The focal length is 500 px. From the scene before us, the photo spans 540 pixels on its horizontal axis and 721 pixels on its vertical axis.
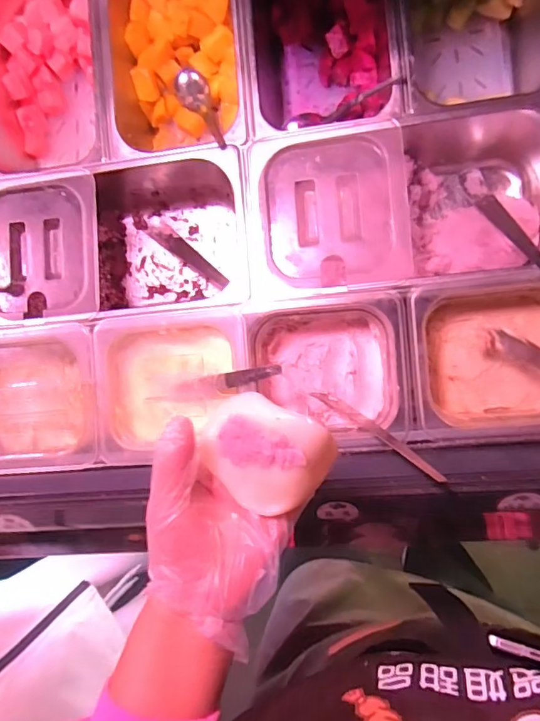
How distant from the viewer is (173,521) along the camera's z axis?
33.2 cm

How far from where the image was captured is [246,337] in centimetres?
52.9

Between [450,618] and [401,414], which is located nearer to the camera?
[450,618]

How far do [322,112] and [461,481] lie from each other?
0.455 m

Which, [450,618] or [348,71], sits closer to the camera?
[450,618]

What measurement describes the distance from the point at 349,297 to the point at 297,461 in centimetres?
23.5

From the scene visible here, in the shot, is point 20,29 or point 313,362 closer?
point 313,362

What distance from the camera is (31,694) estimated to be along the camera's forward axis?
547 millimetres

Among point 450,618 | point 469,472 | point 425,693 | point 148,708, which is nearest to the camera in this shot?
point 425,693

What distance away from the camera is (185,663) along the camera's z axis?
12.76 inches

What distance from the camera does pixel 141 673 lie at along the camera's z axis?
0.320 m

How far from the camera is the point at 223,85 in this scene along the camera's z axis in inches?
24.64

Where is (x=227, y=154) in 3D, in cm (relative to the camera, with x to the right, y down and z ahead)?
(-4.6, -22.2, 54.3)

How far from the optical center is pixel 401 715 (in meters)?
0.253

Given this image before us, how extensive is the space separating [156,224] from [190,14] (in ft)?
0.801

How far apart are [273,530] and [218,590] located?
0.054 metres

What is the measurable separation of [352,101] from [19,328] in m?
0.460

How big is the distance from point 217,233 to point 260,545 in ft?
1.389

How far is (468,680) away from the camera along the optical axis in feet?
0.893

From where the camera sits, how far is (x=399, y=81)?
518mm

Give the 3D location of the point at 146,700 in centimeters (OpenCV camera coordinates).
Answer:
(-7.6, 20.9, 30.9)

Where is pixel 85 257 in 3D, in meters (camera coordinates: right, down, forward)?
(-0.209, -0.117, 0.570)

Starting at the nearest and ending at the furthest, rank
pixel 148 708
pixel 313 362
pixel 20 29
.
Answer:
pixel 148 708, pixel 313 362, pixel 20 29
